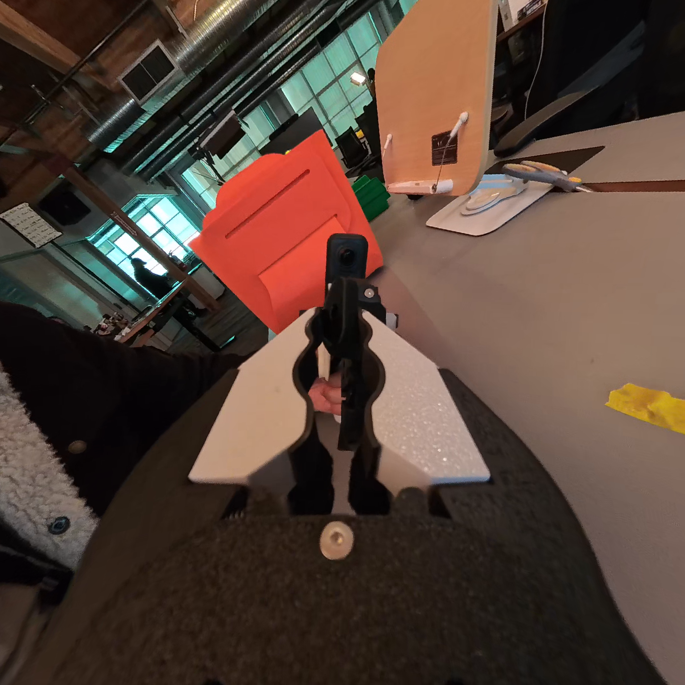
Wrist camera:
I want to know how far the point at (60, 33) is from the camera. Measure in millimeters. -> Approximately 3097 mm
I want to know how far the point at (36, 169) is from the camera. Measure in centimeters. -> Approximately 394.8 cm
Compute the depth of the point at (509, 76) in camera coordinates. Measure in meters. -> Approximately 2.596 m
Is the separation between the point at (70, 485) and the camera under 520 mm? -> Yes
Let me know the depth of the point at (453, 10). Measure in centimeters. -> Approximately 33.5 cm
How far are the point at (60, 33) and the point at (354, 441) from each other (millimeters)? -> Approximately 5414 mm
